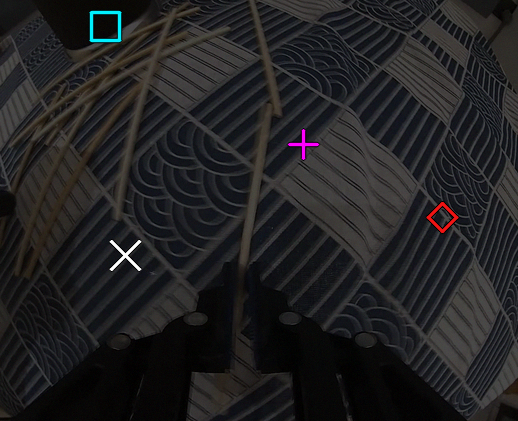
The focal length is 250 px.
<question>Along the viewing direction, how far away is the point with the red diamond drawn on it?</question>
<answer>5.5in</answer>
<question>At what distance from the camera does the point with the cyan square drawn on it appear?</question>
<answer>5.7in</answer>
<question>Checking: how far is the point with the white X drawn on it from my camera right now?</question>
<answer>5.1in</answer>
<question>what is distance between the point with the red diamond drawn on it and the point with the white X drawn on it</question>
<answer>8.3in</answer>
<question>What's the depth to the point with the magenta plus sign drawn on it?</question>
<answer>5.8in</answer>
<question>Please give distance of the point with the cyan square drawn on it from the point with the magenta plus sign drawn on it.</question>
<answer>8.1in</answer>
